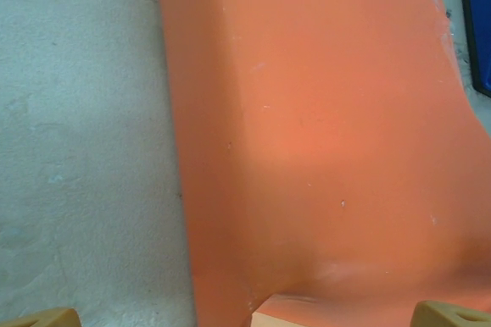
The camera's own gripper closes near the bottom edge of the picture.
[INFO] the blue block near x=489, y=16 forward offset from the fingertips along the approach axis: 31.4 cm.
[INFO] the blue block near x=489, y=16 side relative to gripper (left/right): Right.
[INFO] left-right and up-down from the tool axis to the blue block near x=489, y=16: Right by 25.1 cm, up by 9.2 cm.
